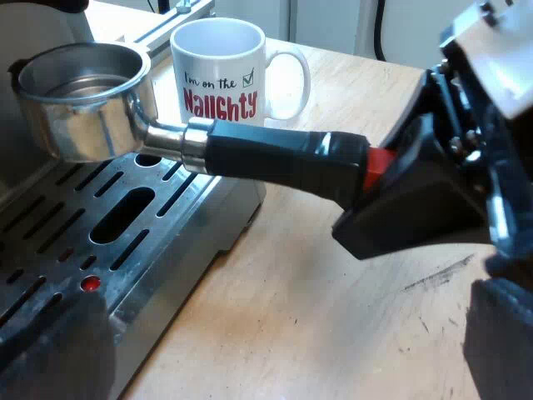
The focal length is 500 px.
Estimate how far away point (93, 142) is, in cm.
22.1
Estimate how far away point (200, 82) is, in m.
0.423
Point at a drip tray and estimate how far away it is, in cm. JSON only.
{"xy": [108, 243], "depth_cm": 30.5}
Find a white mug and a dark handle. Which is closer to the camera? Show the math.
White mug: at (221, 82), depth ≈ 42.2 cm
Dark handle: at (322, 164), depth ≈ 21.3 cm
Compare the depths: 21.3 < 42.2
Answer: dark handle
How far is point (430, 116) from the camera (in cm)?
19.0
